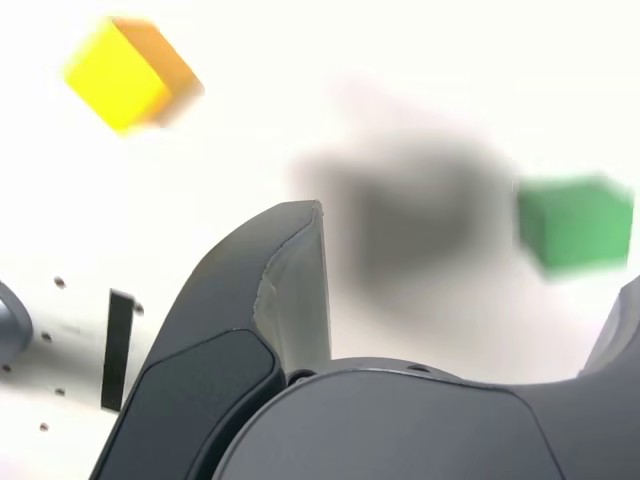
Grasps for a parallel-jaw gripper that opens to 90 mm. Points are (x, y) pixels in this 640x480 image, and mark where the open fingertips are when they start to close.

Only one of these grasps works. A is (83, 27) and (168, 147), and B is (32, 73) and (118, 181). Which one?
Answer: A

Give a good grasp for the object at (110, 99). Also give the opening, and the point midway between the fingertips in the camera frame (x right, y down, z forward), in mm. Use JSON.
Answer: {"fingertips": [[115, 137], [196, 18]], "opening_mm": 86, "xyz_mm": [-91, -87, 214]}

